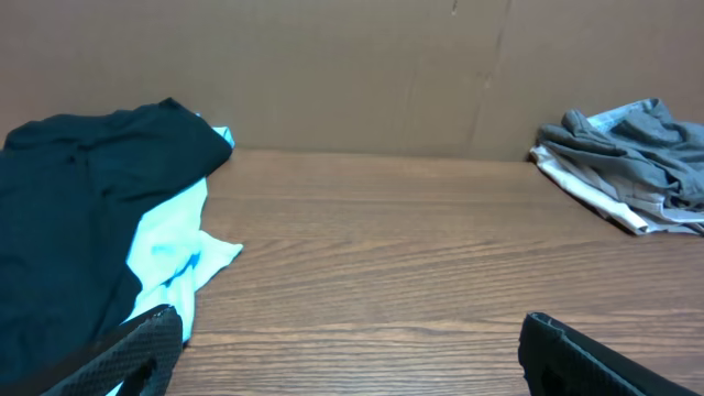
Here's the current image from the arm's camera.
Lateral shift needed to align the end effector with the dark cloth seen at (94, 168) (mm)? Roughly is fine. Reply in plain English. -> About 303 millimeters to the left.
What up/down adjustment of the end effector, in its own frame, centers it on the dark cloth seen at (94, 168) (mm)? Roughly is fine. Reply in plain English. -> Move 78 millimeters down.
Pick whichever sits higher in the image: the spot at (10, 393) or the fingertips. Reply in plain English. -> In the image, the fingertips appear higher than the spot at (10, 393).
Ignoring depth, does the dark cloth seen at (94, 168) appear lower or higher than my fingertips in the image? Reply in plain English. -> The dark cloth seen at (94, 168) is higher in the image.
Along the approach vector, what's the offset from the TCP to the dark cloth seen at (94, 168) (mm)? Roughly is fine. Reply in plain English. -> About 315 millimeters along the axis.
